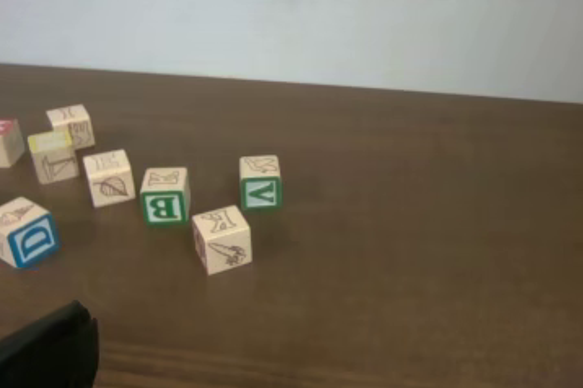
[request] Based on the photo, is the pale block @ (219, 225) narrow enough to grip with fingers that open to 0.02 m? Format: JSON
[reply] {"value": false}
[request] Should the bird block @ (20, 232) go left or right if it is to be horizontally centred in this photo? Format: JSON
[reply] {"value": "right"}
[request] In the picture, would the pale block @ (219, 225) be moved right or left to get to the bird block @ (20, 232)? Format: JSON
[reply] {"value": "left"}
